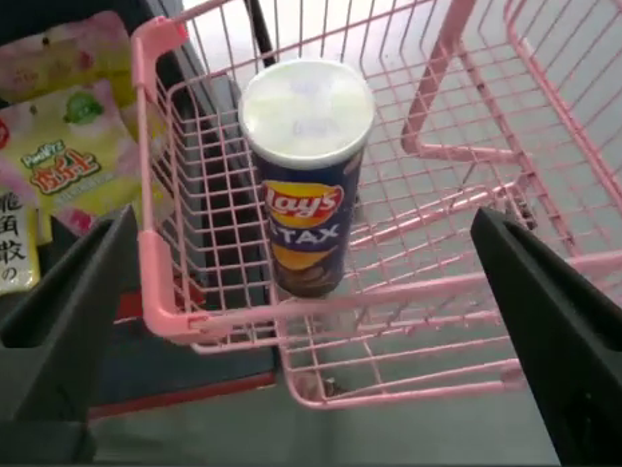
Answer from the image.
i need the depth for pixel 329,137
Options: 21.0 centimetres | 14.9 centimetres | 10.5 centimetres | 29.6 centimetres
21.0 centimetres
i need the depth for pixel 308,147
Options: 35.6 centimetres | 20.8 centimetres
20.8 centimetres
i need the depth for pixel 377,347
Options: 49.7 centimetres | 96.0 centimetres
96.0 centimetres
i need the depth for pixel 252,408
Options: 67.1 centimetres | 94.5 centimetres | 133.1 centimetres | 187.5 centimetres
94.5 centimetres
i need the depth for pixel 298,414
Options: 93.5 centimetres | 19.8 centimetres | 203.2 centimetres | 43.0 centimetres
93.5 centimetres
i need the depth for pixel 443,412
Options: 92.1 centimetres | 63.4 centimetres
92.1 centimetres
